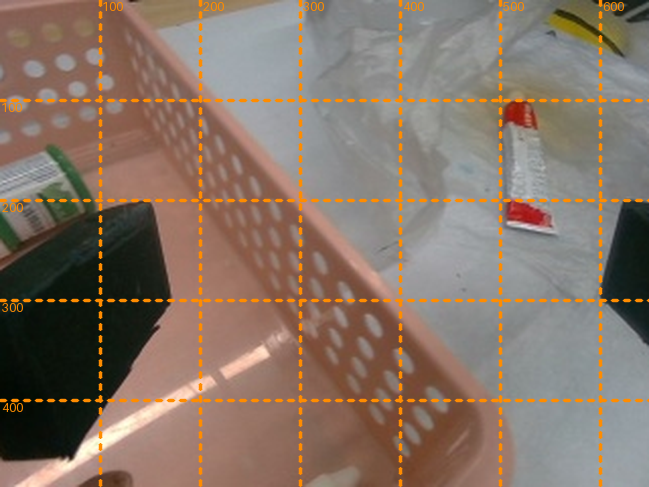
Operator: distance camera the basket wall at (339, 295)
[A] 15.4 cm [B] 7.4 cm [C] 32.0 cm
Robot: [A]
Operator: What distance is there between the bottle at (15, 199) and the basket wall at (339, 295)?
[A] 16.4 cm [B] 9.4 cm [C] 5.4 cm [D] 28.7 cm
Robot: [A]
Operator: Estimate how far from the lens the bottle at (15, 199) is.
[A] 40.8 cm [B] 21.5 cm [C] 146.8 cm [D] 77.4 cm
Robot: [B]
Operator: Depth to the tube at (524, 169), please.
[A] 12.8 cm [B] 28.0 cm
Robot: [B]
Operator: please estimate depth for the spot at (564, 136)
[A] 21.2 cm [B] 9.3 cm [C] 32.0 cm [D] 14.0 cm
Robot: [C]
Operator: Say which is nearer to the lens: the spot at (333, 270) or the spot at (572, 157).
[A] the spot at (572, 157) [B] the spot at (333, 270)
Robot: [B]
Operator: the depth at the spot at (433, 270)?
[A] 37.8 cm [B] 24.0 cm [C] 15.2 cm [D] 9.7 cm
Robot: [B]
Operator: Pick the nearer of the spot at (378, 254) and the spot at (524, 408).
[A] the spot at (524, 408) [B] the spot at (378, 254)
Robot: [A]
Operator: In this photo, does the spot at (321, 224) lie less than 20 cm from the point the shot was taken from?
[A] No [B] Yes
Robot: [B]
